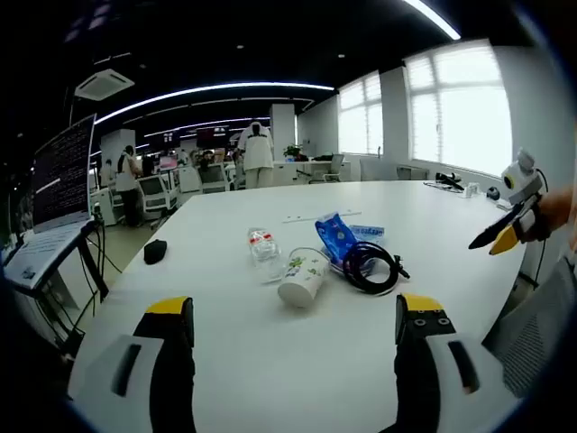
What distance is there between the flat blue-and-white packet at (x=369, y=232) and the black mouse at (x=155, y=251) in m? 0.55
Please give distance of the white paper cup at (x=303, y=277) from the spot at (x=392, y=107). Answer in m. 3.52
For the log: distance between the blue packet at (x=338, y=235) and the spot at (x=412, y=121) in m? 3.05
Distance from the spot at (x=274, y=249) to the spot at (x=363, y=120) in m? 4.15
Tell me the distance from the camera to the flat blue-and-white packet at (x=369, y=232). Answer in m. 0.47
Tell me how far into the scene the black mouse at (x=155, y=251) sits, measured from the camera. Answer in m. 0.37
For my depth test, please say which of the blue packet at (x=338, y=235) and the spot at (x=412, y=121) is the farther object. spot at (x=412, y=121)
